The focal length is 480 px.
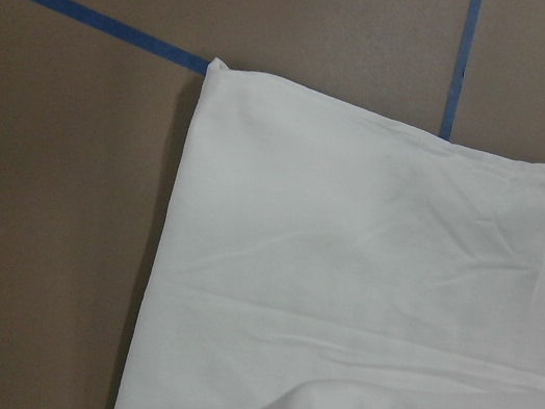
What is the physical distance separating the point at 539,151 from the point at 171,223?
29.7 centimetres

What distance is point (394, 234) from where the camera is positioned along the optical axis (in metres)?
0.34

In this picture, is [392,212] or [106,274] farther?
[392,212]

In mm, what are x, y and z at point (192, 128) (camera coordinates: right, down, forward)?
(-50, -47, 302)

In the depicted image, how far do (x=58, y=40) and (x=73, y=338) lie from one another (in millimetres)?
174

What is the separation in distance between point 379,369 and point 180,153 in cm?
19.6

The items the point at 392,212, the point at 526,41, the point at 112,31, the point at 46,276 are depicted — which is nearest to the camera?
the point at 46,276

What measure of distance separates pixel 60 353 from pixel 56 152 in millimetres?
115

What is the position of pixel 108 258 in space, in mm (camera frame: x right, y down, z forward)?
(-96, 32, 283)

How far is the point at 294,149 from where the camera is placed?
322 millimetres

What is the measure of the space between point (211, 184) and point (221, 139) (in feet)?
0.10

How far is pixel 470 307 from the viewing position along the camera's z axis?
356mm

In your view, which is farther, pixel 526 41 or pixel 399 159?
pixel 526 41

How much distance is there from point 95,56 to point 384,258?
0.23 m

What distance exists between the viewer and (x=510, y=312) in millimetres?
366

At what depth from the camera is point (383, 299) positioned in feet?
1.10

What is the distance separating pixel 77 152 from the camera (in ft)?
0.93

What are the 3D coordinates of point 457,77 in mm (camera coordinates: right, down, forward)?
(140, -96, 370)

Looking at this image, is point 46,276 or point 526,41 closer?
point 46,276

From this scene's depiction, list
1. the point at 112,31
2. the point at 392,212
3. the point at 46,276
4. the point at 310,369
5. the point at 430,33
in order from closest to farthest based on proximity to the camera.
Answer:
1. the point at 46,276
2. the point at 112,31
3. the point at 310,369
4. the point at 392,212
5. the point at 430,33

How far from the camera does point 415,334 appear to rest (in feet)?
1.12

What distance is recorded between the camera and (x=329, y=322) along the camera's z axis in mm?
321

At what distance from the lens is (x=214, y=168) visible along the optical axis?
0.30 m
